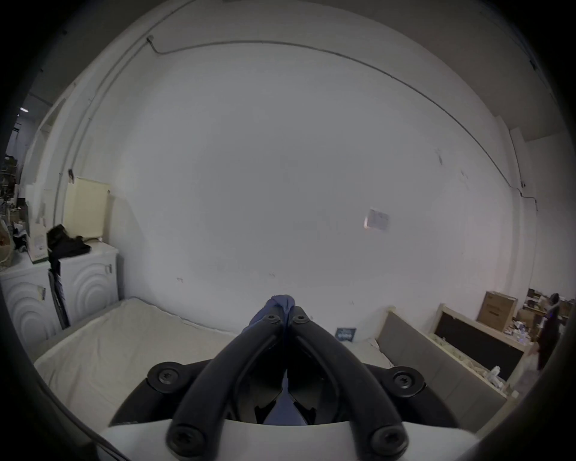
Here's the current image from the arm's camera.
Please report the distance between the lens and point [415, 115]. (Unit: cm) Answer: 114.4 centimetres from the camera.
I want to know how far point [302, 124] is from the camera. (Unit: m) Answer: I'd estimate 1.057 metres.
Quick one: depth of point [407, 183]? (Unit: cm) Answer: I'd say 113.1 centimetres.
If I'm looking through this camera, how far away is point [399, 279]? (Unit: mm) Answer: Its depth is about 1146 millimetres.
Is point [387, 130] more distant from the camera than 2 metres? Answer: No.
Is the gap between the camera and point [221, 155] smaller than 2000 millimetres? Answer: Yes.
